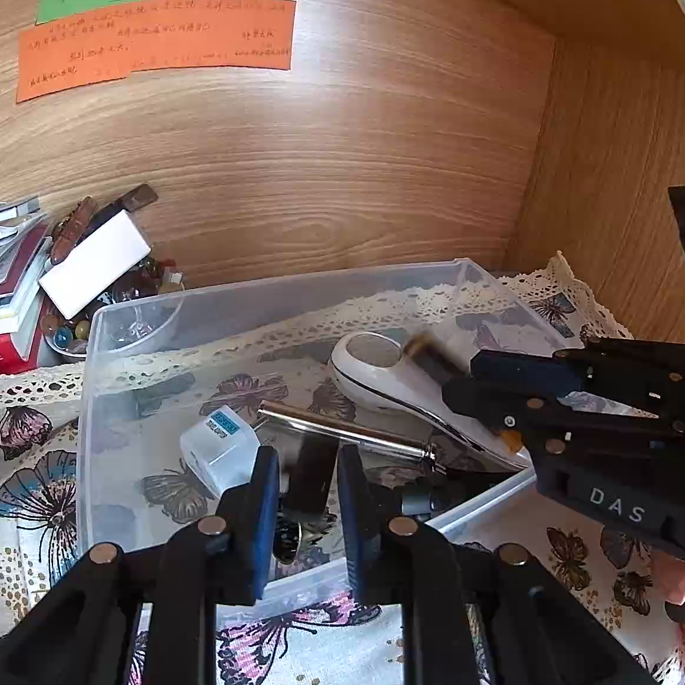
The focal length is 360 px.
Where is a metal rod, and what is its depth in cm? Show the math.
Location: (381, 441)
Edge pixels: (259, 407), (436, 457)
Size in pixels = √((436 − 259)² + (457 − 407)²) = 184 px
Physical size ≈ 11.0 cm
Distance from the camera = focal length × physical size / size in pixels = 360 × 11.0 / 184 = 21.5 cm
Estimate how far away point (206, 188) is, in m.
0.251
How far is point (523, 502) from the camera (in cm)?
17.9
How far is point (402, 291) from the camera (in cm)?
26.8
